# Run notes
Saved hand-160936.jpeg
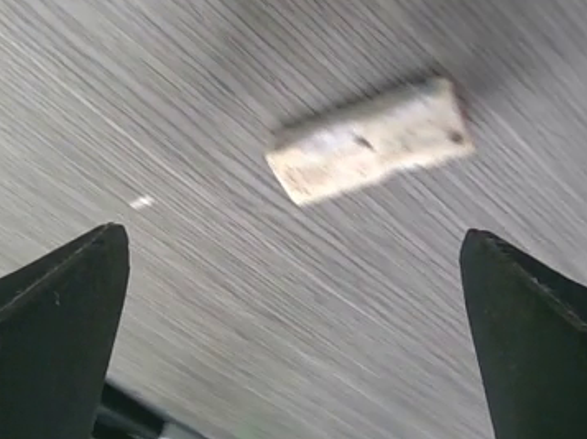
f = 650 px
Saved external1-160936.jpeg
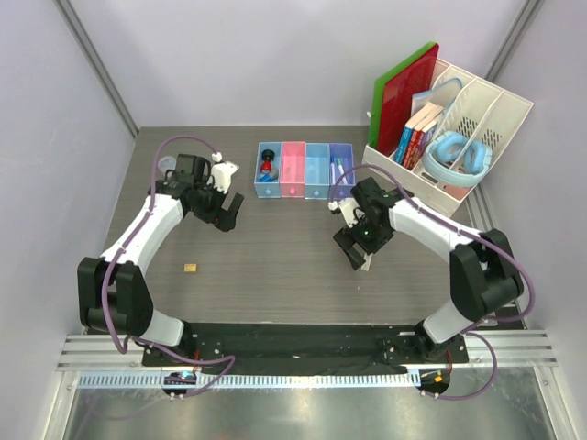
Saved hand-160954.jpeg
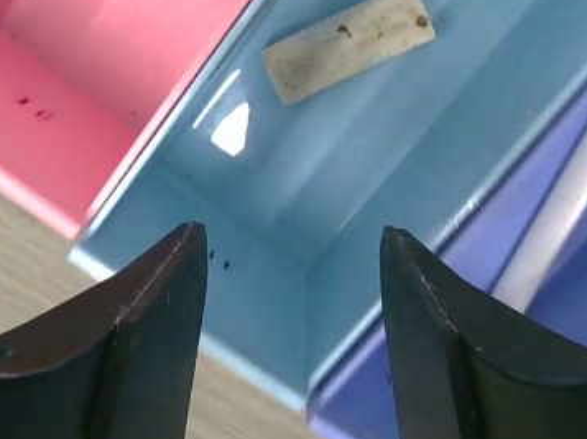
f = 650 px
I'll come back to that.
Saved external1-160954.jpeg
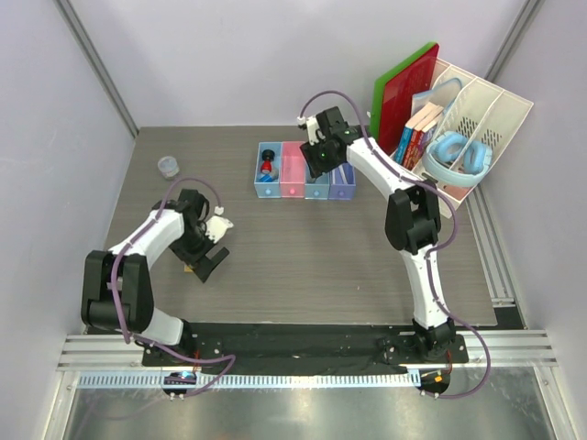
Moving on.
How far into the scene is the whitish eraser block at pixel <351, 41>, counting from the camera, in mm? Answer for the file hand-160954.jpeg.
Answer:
roughly 201 millimeters
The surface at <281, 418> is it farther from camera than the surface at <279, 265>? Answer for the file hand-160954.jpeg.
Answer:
yep
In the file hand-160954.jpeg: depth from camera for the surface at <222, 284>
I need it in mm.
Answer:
roughly 195 millimeters
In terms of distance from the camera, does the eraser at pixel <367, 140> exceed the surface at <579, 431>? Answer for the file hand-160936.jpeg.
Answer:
yep
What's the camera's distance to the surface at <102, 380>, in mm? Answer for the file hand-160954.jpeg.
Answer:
roughly 74 millimeters
